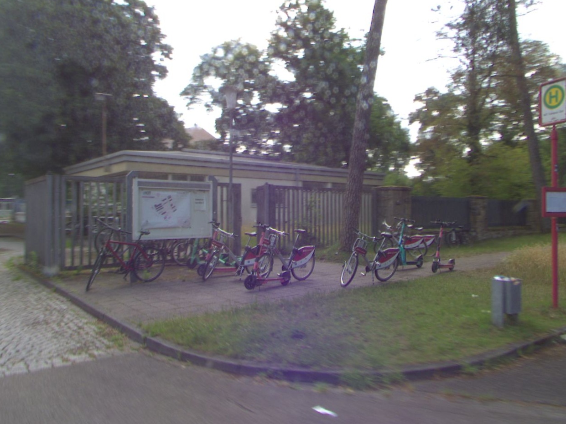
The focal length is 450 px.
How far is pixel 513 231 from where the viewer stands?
896 inches

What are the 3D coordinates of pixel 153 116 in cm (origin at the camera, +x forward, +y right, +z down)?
(2915, -851, -605)

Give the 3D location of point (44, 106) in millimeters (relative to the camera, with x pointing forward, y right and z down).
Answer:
(24349, -13175, -5600)

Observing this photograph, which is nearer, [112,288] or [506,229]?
[112,288]

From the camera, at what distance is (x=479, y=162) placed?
28513mm

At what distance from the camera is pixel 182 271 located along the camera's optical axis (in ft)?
34.2

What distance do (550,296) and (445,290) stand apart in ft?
5.59

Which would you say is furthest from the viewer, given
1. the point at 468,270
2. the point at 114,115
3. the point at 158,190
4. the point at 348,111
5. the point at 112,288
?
the point at 348,111

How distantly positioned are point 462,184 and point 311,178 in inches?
394

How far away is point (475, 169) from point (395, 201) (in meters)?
10.3

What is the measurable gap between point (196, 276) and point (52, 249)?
3269 mm

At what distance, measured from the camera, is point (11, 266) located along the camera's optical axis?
11.7 meters

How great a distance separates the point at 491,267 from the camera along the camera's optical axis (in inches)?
461

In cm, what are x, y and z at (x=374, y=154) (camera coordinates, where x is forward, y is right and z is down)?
(3677, 750, -457)

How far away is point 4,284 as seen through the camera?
9.25 metres

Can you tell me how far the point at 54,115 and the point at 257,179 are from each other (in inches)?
504

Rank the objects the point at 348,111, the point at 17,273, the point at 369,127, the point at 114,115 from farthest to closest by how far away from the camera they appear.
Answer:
the point at 348,111
the point at 114,115
the point at 369,127
the point at 17,273

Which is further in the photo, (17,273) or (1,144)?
(1,144)

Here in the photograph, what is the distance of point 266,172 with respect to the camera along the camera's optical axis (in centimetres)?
2390

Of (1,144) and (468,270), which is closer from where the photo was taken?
(468,270)

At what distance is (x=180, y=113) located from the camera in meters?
31.2

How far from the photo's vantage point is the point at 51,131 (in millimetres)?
26898

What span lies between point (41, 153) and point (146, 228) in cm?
2515
